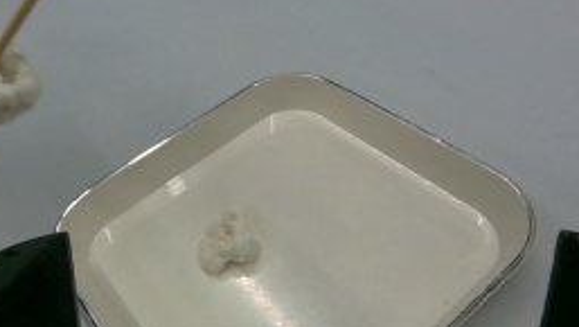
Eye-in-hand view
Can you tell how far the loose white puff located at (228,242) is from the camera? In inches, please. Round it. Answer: About 8 inches.
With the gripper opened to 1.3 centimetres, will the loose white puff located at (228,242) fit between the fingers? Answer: no
